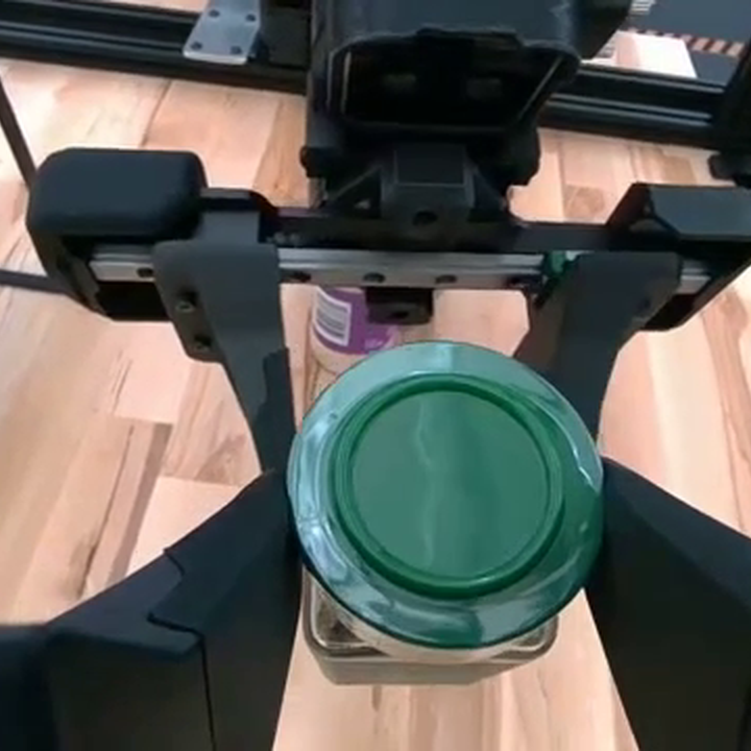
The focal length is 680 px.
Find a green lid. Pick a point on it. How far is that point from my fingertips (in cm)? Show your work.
Where the fingertips would meet: at (437, 500), depth ≈ 11.0 cm
Green lid: at (445, 449), depth ≈ 9.3 cm
Ahead = object depth - fingertip depth = 9.3 - 11.0 = -1.7 cm
Right of the fingertips ≈ 0.0 cm
Down from the fingertips ≈ -1.0 cm
Total distance = √(ahead² + right² + down²) = √((-1.7)² + 0.0² + (-1.0)²) = 2.0 cm
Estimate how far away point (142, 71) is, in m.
0.543
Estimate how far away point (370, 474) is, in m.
0.091
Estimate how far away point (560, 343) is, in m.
0.167
